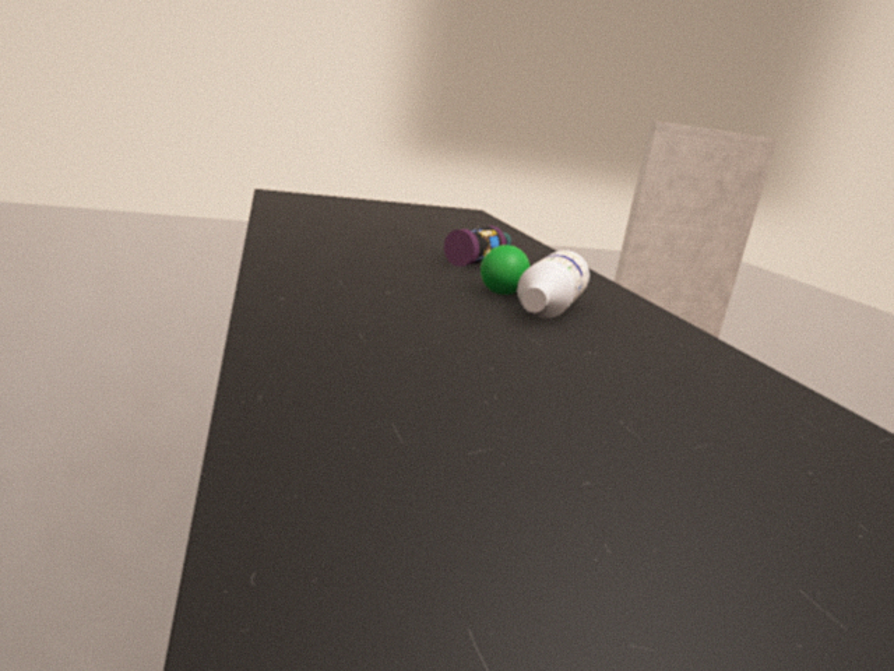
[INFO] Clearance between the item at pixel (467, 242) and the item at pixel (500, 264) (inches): 3.6 inches
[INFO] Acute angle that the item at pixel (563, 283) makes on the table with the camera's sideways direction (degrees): 67 deg
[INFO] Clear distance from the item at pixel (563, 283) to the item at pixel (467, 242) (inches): 5.1 inches
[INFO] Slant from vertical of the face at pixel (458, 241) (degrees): 0 deg
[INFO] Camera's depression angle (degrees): 19 deg
